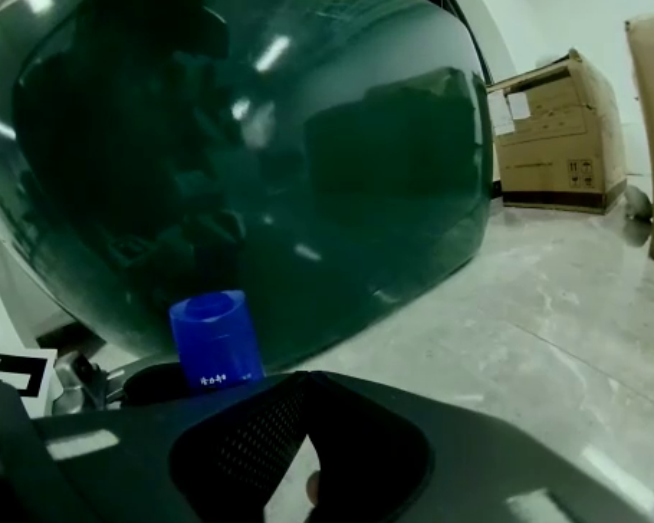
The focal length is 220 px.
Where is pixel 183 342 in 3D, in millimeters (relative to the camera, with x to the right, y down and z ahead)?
(-92, 52, 118)

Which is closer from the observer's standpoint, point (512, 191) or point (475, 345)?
point (475, 345)

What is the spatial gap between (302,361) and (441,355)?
0.19 m

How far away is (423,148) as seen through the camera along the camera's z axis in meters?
0.26

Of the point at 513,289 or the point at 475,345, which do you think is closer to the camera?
the point at 475,345

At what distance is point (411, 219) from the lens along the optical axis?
0.29m

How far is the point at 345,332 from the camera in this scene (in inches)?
12.22

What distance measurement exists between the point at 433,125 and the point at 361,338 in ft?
1.07

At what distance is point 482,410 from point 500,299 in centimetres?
20.3

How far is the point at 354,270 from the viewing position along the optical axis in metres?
0.28

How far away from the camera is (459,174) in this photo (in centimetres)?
31.8

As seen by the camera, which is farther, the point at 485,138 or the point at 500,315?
the point at 485,138

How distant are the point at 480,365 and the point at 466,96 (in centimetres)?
40.3

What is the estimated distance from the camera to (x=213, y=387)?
0.385ft

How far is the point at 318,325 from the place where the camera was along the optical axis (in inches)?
10.99

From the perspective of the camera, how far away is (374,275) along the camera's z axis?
0.29 metres

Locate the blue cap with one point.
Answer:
[216, 336]

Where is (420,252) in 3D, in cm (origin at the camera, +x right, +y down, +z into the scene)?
(14.6, -1.5, 32.7)
